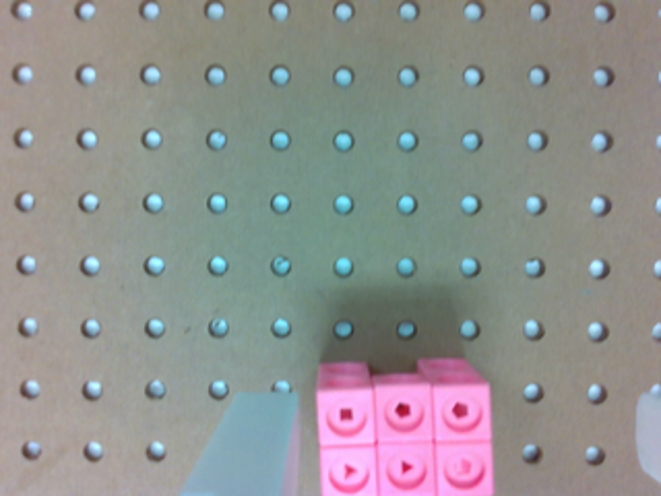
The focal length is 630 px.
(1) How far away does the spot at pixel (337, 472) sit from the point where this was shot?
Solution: 21.5 cm
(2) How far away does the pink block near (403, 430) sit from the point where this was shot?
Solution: 21.4 cm
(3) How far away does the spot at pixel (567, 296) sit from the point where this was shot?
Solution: 25.2 cm
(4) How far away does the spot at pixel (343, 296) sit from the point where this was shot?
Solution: 25.2 cm
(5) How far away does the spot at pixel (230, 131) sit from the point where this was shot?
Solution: 24.9 cm
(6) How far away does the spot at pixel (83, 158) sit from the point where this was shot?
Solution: 25.0 cm
